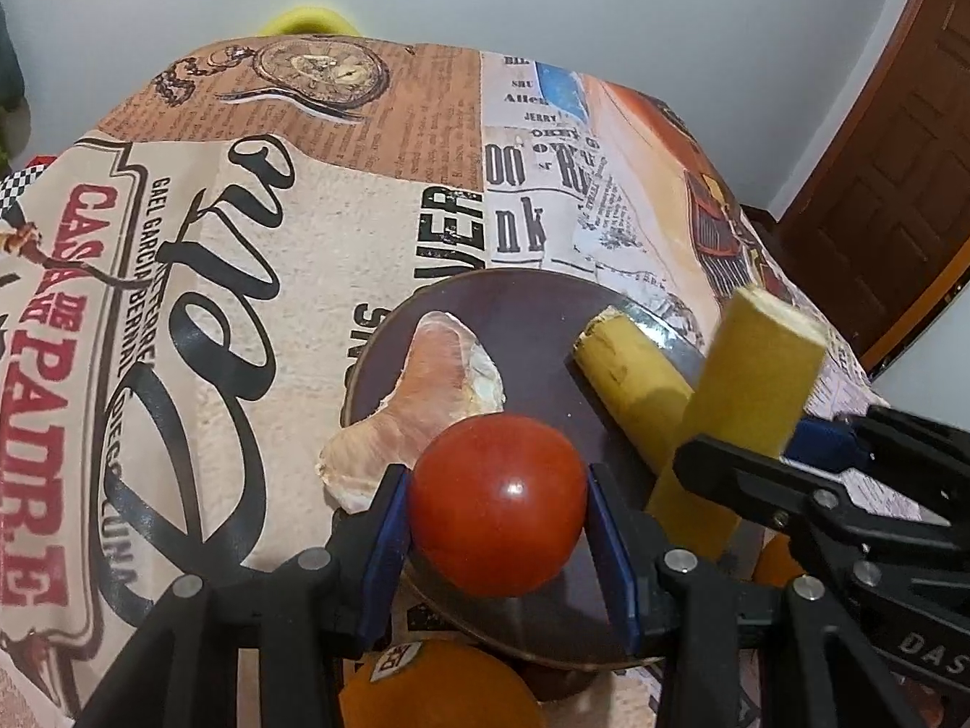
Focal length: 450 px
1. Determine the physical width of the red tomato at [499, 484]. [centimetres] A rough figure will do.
4 centimetres.
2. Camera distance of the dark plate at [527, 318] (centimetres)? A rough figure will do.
22 centimetres.
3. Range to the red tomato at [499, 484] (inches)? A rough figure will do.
4 inches.
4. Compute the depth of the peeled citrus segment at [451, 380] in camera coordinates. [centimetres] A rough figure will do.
17 centimetres.
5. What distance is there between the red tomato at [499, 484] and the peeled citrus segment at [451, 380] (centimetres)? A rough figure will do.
8 centimetres.
